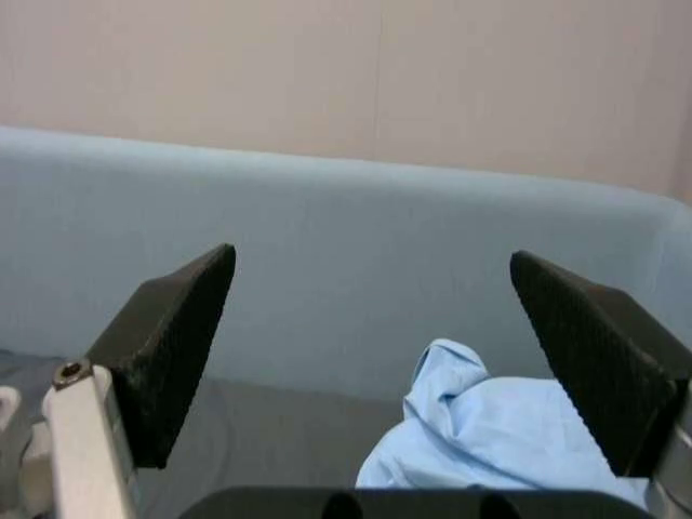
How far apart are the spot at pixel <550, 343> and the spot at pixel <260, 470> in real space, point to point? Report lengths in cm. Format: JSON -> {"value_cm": 45.5}
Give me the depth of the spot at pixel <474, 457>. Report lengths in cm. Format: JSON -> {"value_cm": 40.3}
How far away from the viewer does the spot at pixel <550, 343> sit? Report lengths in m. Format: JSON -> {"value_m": 0.106}
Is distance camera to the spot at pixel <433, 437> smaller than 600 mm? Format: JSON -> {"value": true}
